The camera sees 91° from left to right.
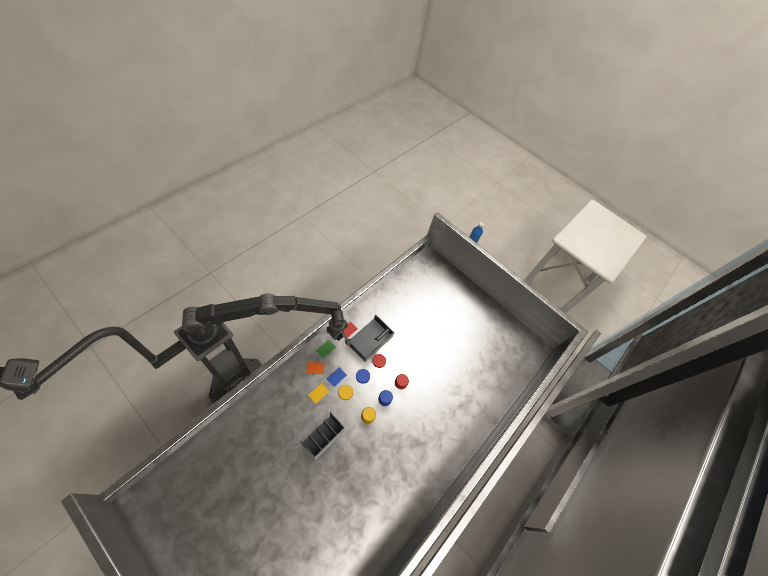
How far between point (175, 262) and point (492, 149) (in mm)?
3331

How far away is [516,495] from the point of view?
2.385 m

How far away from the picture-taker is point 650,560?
126.4 cm

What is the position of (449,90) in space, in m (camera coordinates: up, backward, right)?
(2.332, -4.422, 0.773)

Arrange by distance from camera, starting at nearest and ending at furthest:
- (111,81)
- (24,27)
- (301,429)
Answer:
(301,429), (24,27), (111,81)

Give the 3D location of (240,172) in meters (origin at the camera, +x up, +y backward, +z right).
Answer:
(1.070, -3.470, -1.329)

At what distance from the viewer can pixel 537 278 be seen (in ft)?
10.788

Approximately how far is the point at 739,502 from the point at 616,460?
67.5 centimetres

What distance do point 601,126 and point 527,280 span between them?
168.7 centimetres

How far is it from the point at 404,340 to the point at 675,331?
1.449 metres

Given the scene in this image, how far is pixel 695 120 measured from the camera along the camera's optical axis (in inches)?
118.10

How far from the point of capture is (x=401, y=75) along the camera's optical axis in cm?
448.1

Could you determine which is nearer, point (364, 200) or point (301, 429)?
point (301, 429)

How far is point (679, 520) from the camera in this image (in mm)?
1295

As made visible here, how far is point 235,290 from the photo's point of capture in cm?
285.7

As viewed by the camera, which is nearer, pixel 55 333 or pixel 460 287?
pixel 460 287

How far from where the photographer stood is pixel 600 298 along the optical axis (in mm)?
3266

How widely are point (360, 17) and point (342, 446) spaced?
12.049 ft

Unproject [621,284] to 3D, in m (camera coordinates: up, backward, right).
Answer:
(0.032, -3.376, 2.141)

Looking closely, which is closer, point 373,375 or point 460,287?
point 373,375

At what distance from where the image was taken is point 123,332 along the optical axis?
4.502ft

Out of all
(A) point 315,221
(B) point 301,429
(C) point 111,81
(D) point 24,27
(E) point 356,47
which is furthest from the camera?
(E) point 356,47

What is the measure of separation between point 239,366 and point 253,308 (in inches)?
27.71
